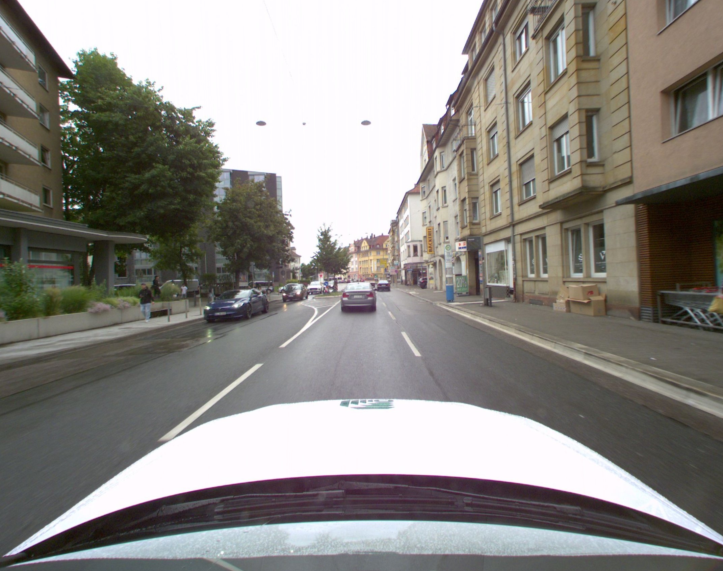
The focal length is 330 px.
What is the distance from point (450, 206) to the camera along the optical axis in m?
28.8

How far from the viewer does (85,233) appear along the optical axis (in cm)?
1730

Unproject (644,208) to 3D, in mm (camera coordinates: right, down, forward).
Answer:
(7648, -2063, 8761)

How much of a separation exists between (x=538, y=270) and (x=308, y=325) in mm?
10599

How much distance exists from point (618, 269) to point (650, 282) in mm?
1129

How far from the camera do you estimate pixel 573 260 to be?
12462mm

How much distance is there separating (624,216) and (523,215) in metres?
6.28

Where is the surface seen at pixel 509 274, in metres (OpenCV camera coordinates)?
(8.15, -0.64, 18.00)

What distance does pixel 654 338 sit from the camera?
270 inches

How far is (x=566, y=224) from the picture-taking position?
1234 cm

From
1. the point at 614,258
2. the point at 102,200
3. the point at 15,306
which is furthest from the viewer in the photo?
the point at 102,200

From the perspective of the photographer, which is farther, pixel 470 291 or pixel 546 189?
pixel 470 291

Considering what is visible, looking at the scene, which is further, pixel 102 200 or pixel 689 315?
pixel 102 200

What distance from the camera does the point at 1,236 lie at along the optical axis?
45.9 ft

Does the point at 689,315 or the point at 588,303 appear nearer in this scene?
the point at 689,315

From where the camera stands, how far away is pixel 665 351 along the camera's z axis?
19.4 ft

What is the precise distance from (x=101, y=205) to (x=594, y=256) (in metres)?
32.9

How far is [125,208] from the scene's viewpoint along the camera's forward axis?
24.0 metres

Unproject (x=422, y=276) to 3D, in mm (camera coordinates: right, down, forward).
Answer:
(10113, -1626, 54141)

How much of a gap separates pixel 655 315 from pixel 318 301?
1983cm

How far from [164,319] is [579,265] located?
61.7ft

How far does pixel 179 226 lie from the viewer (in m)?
27.2

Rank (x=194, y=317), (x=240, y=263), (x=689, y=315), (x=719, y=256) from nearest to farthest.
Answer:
(x=719, y=256)
(x=689, y=315)
(x=194, y=317)
(x=240, y=263)
